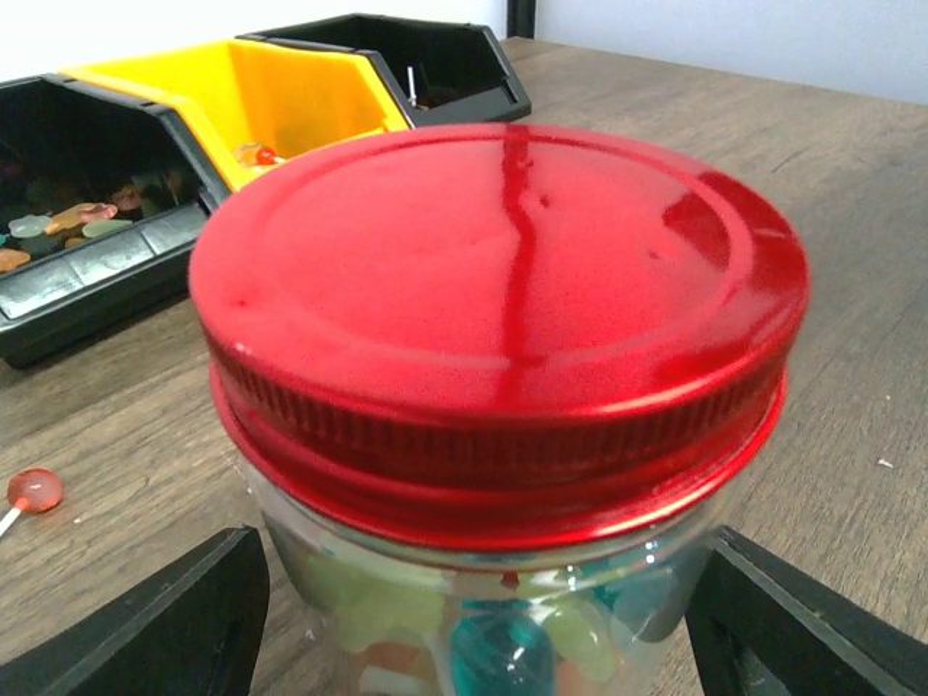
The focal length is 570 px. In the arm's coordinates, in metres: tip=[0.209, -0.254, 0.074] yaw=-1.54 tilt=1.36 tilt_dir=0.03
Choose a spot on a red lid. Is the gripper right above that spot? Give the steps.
Red lid: at (490, 337)
Where the gripper would land: (473, 559)
Gap right in the picture ≈ 0.000 m
Gap up in the picture ≈ -0.017 m (as if seen from straight overhead; perspective puts the point's pixel above the landing spot)
Picture right, in the arm's axes = (cos(yaw), sin(yaw)) = (cos(-1.54), sin(-1.54)) = (0.031, -1.000)
Picture up, in the arm's axes = (-sin(yaw), cos(yaw)) = (1.000, 0.031)
Move = gap right × picture right + gap up × picture up = 0.000 × (0.031, -1.000) + (-0.017) × (1.000, 0.031) = (-0.017, -0.001) m
New position = tip + move = (0.209, -0.254) + (-0.017, -0.001) = (0.192, -0.255) m
Distance to move = √((-0.017)² + (-0.001)²) = 0.017 m
Lined up (within 0.02 m)? 0.017 < 0.02, so yes
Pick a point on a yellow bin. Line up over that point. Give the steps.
Yellow bin: at (239, 93)
Where the gripper would land: (473, 559)
Gap right in the picture ≈ -0.169 m
Gap up in the picture ≈ 0.388 m
Picture right, in the arm's axes = (cos(yaw), sin(yaw)) = (cos(-1.54), sin(-1.54)) = (0.031, -1.000)
Picture up, in the arm's axes = (-sin(yaw), cos(yaw)) = (1.000, 0.031)
Move = gap right × picture right + gap up × picture up = -0.169 × (0.031, -1.000) + 0.388 × (1.000, 0.031) = (0.383, 0.181) m
New position = tip + move = (0.209, -0.254) + (0.383, 0.181) = (0.592, -0.073) m
Distance to move = √(0.383² + 0.181²) = 0.424 m
Lined up before moving (within 0.02 m)? 0.424 ≥ 0.02, so no
